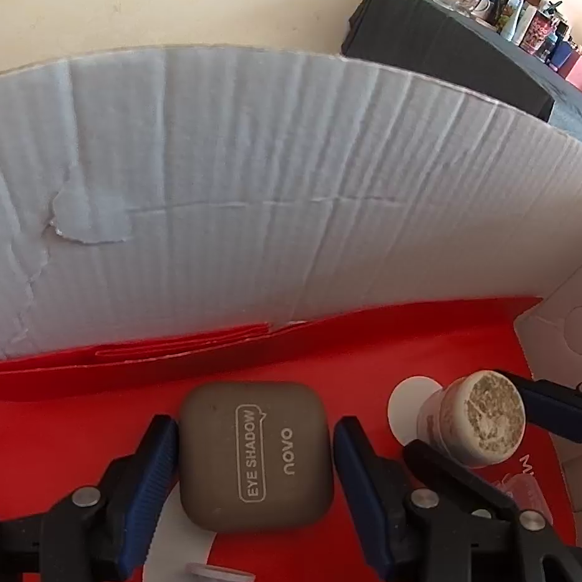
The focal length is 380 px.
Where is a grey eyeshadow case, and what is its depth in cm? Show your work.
Location: (255, 442)
Endpoints: (179, 459), (330, 453)
Apparent size = sqrt((330 - 179)^2 + (459 - 453)^2) = 151 px
True size: about 4.4 cm
Depth = focal length * true size / apparent size = 380 * 4.4 / 151 = 11.1 cm
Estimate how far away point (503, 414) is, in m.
0.113
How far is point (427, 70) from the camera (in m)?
0.647
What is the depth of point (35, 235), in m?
0.069
